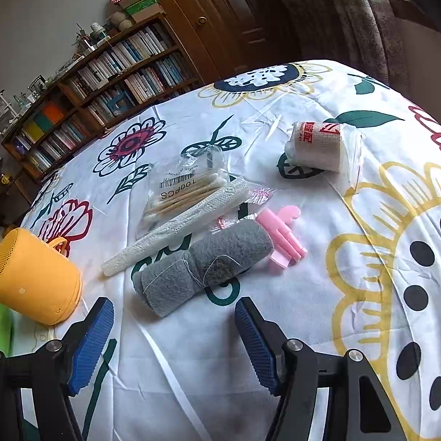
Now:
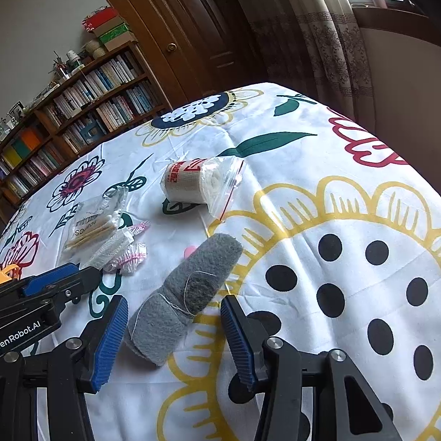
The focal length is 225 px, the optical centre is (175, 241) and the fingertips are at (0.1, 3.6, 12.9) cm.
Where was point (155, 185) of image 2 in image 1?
[259, 146]
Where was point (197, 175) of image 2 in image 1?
[336, 138]
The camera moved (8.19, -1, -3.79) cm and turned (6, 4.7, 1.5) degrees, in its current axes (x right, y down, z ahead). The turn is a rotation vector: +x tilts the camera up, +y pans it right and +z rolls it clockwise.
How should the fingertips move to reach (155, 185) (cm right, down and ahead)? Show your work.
Same point in image 1: (259, 146)
Lens distortion: too large to triangulate
Estimated depth: about 24.2 cm
Right of the camera: about -2.2 cm
Down from the camera: about -6.2 cm
From the fingertips = (right, down, depth) - fingertips = (-2.2, -6.2, 24.2) - (0.1, 3.6, 12.9) = (-2.3, -9.8, 11.3) cm
If I closed now, would that point be between the fingertips? no
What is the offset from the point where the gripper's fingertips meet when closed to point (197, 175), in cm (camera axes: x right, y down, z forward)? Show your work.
Same point in image 1: (336, 138)
Lens distortion: too large to triangulate
Estimated depth: about 16.4 cm
Right of the camera: about 1.6 cm
Down from the camera: about -5.0 cm
From the fingertips = (right, down, depth) - fingertips = (1.6, -5.0, 16.4) - (0.1, 3.6, 12.9) = (1.5, -8.6, 3.5) cm
If I closed now, would that point be between the fingertips? no
